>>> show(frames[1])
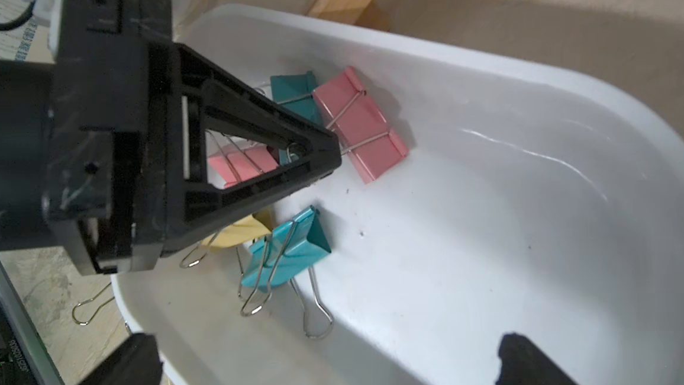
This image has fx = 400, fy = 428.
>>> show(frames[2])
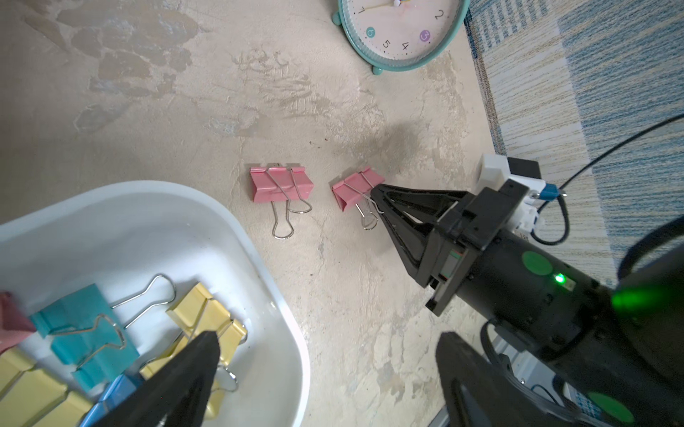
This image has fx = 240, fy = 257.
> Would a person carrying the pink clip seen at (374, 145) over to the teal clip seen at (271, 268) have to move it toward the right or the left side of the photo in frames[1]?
left
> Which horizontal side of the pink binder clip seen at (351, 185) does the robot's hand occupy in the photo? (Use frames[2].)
left
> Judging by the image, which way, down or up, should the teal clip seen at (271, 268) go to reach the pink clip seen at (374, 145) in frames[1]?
up
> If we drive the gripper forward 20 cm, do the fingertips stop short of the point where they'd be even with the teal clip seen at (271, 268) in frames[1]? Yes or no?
no
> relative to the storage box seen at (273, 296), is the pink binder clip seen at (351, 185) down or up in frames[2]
up
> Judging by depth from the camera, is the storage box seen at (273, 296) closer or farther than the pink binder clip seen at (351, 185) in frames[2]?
closer
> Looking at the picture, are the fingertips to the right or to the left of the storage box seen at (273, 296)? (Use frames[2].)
right
